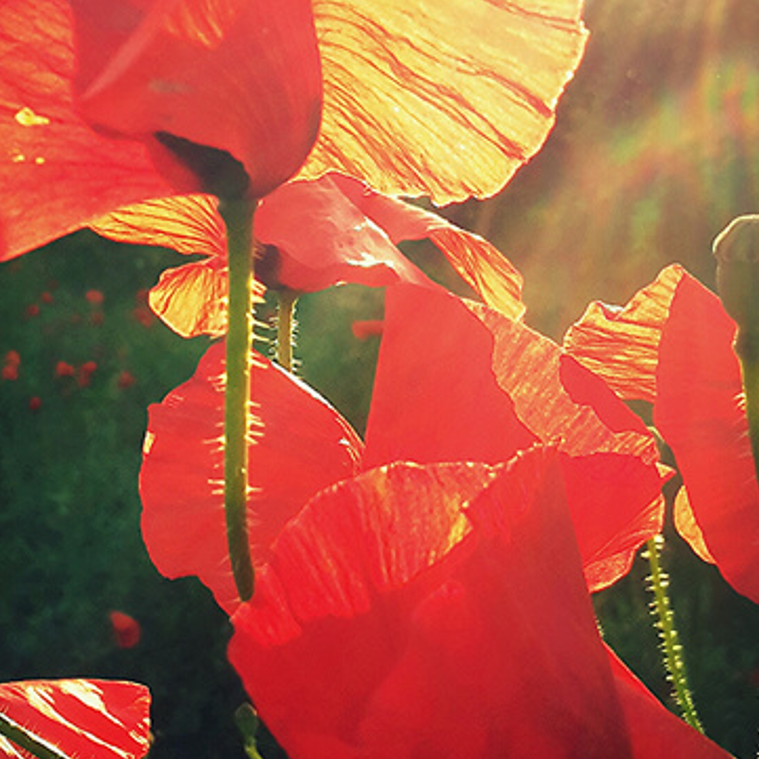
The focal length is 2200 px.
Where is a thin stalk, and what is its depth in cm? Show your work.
Position in the image: (236, 383)
Opposite edges: (240, 196), (240, 591)
Size in the image = 591 - 196 = 395 px
True size ≈ 3.5 cm
Distance = focal length * true size / size in the image = 2200 * 3.5 / 395 = 19.5 cm
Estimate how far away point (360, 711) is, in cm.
16.7
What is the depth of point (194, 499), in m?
0.231
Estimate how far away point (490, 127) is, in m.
0.230
